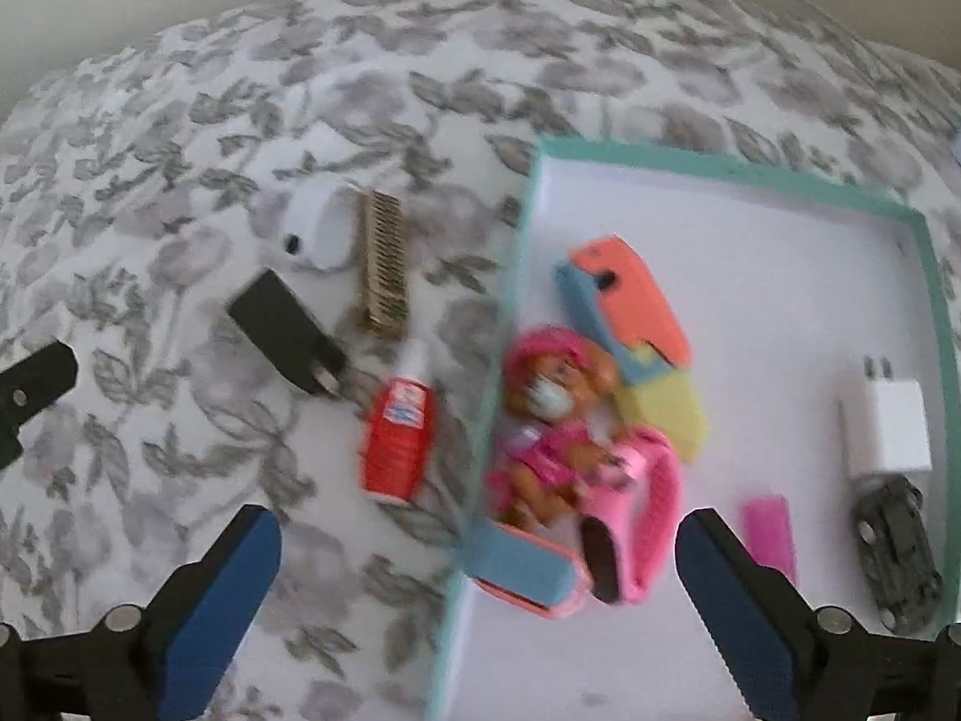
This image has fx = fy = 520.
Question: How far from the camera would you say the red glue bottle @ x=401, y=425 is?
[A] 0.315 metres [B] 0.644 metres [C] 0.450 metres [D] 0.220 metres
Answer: D

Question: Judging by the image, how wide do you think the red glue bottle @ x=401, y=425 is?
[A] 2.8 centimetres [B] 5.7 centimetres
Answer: A

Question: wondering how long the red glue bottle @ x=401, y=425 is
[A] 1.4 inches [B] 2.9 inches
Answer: B

